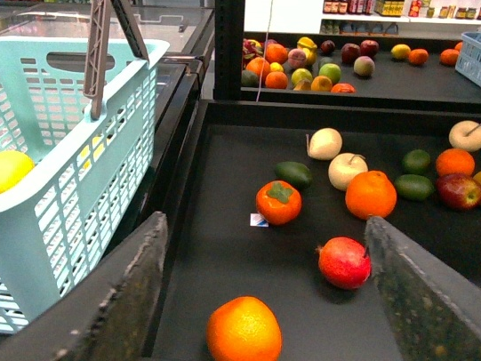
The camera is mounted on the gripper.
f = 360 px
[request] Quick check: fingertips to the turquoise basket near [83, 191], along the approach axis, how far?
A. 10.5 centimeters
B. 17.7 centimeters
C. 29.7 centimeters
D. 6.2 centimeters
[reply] B.
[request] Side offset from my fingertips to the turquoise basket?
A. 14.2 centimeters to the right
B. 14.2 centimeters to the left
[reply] B.
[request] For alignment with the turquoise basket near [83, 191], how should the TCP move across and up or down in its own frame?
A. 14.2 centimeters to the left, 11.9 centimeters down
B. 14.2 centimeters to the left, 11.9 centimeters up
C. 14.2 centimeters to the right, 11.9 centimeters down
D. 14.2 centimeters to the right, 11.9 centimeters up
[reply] A.
